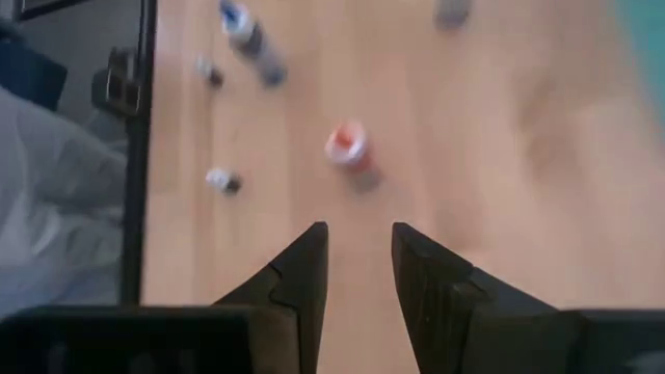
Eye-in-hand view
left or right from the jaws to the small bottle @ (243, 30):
left
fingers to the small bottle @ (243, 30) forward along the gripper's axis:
251 mm
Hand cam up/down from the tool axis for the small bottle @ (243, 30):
up
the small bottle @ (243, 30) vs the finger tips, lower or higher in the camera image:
higher
